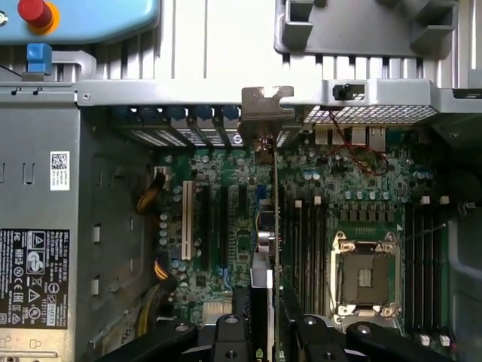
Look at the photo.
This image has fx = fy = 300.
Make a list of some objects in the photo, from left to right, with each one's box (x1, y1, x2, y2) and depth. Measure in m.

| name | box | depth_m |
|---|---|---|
| blue control box | [0, 0, 160, 45] | 0.323 |
| green motherboard | [157, 130, 449, 336] | 0.328 |

